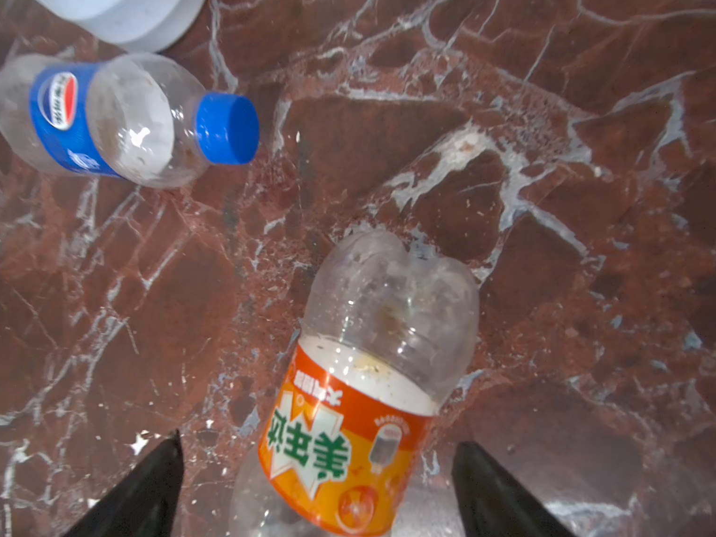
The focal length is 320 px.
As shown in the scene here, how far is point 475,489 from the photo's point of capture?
0.084 m

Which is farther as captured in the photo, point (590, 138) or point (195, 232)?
point (195, 232)

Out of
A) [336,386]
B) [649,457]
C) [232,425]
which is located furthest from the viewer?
[232,425]

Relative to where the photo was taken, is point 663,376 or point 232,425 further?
point 232,425

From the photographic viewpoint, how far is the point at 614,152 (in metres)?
0.152

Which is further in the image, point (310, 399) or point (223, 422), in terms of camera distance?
point (223, 422)

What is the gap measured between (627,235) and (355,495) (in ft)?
0.471

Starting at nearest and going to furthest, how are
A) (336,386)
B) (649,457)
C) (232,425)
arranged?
1. (336,386)
2. (649,457)
3. (232,425)

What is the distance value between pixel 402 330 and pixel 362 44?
154mm

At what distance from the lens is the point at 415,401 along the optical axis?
0.330 ft

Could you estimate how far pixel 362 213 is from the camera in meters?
0.167

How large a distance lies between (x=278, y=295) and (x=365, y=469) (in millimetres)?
96

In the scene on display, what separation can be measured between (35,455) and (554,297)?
0.323 meters

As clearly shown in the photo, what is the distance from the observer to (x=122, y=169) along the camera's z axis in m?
0.149

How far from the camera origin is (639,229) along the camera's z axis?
147 mm

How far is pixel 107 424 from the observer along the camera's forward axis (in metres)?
0.178

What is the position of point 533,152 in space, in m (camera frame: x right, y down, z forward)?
(0.077, -0.049, 0.158)

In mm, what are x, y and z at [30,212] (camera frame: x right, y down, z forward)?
(-252, -41, 211)

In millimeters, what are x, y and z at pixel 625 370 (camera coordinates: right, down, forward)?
(104, 38, 142)

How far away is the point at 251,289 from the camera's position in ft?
0.566

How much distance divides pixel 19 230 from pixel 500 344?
1.097 feet

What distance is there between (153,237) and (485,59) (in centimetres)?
20.8

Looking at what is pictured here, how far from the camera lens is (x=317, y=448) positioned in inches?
3.86
